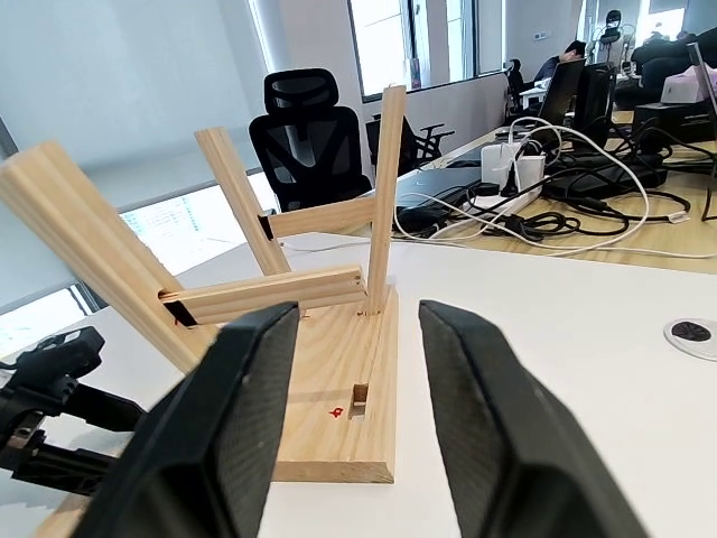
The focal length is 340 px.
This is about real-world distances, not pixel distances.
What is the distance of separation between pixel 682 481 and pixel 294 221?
1.161 ft

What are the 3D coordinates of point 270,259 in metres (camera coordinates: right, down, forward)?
(-0.094, -0.032, 0.364)

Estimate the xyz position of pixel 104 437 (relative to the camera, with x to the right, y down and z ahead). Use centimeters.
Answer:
(-23.3, 13.7, 31.3)

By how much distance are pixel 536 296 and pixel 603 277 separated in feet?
0.28

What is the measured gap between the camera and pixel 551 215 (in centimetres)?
52.7

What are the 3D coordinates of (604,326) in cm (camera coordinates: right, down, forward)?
(23.3, 3.6, 32.3)

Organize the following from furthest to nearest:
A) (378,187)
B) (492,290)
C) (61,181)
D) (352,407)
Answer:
(492,290) > (378,187) > (352,407) > (61,181)

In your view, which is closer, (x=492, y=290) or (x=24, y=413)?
(x=24, y=413)

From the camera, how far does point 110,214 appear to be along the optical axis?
7.35 inches

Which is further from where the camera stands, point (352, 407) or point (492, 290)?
point (492, 290)

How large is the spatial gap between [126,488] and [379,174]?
0.30 metres

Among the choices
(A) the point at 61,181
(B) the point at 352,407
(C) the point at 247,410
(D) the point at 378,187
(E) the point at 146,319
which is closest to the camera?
(C) the point at 247,410

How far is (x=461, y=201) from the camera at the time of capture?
0.71 meters

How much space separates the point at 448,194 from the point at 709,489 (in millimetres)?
626

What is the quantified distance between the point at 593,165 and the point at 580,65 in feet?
1.28

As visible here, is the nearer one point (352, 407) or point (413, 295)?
point (352, 407)

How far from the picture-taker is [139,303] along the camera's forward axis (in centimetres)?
19.2

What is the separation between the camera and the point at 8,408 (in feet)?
0.69

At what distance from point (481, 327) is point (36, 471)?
295 millimetres

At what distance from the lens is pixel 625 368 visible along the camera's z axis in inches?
10.90

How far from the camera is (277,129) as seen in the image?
150.3cm

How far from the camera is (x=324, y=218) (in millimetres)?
345

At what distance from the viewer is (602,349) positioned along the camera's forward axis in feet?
0.98
